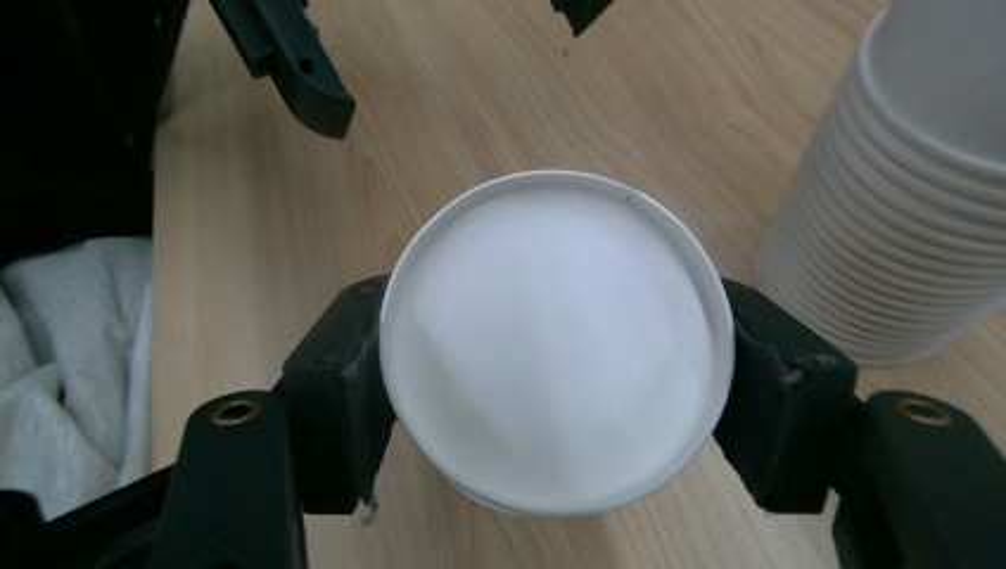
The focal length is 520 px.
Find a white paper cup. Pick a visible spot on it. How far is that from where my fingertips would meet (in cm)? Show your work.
Where the fingertips would meet: at (542, 314), depth: about 11.2 cm
White paper cup: at (556, 323), depth: about 8.1 cm
Ahead = object depth - fingertip depth = 8.1 - 11.2 = -3.1 cm
Right of the fingertips: about 0.0 cm
Down from the fingertips: about 0.0 cm
Distance = sqrt(ahead^2 + right^2 + down^2) = sqrt((-3.1)^2 + 0.0^2 + 0.0^2) = 3.1 cm
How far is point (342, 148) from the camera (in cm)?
29.3
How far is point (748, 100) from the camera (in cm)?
26.3
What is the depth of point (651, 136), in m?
0.261
